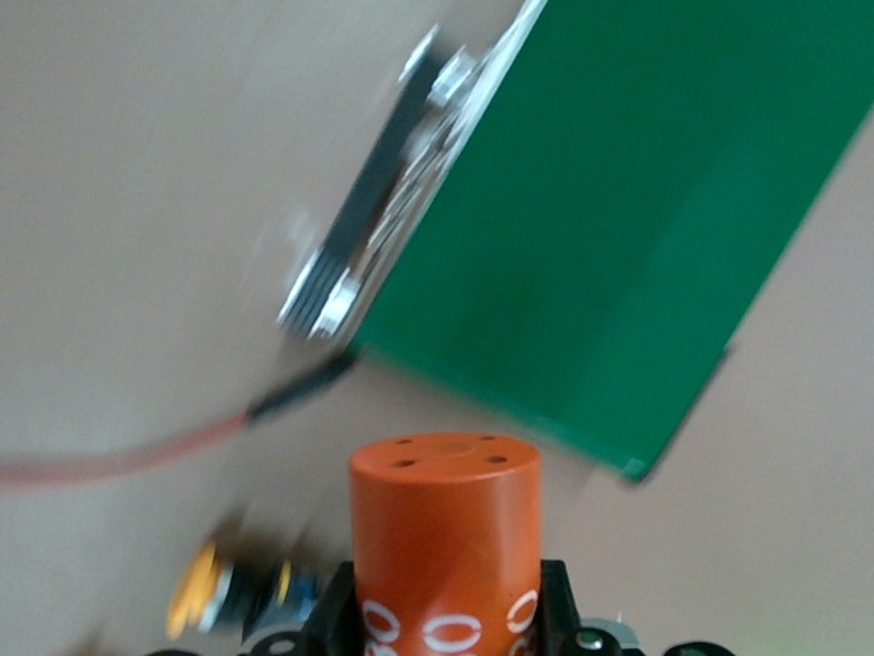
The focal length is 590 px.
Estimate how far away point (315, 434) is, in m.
0.297
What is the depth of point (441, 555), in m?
0.113
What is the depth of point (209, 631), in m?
0.311
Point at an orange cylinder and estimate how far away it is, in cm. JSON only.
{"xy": [446, 506], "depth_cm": 11.2}
